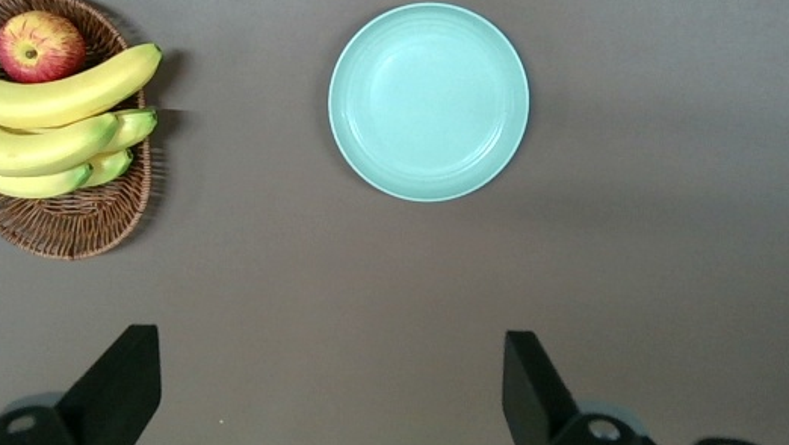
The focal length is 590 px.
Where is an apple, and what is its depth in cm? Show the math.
Position in the image: (40, 47)
Edges: (40, 11), (40, 80)
Span in pixels = 80 − 11 = 69 px
True span ≈ 6.4 cm
Distance = focal length × true span ÷ span in pixels = 590 × 6.4 ÷ 69 = 54.7 cm
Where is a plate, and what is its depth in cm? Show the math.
Position in the image: (430, 85)
Edges: (328, 102), (528, 102)
Span in pixels = 528 − 328 = 200 px
True span ≈ 19.8 cm
Distance = focal length × true span ÷ span in pixels = 590 × 19.8 ÷ 200 = 58.4 cm
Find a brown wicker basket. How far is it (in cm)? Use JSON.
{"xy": [73, 226], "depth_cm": 63.7}
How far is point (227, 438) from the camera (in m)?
0.69
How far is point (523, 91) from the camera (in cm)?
57.6
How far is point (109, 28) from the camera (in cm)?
57.0
